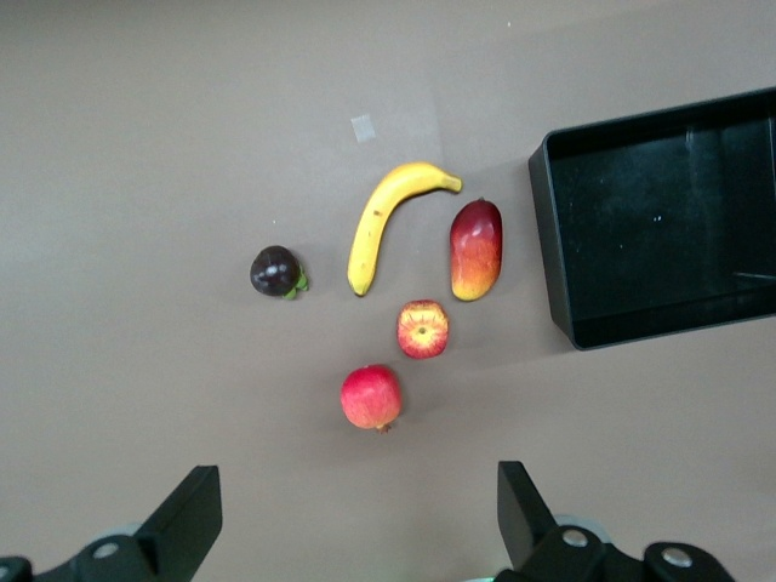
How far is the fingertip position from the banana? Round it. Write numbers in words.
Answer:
Forty-four centimetres.
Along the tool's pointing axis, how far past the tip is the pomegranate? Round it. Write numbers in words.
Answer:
Thirty-nine centimetres.
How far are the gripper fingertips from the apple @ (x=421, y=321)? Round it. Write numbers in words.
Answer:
Forty centimetres.
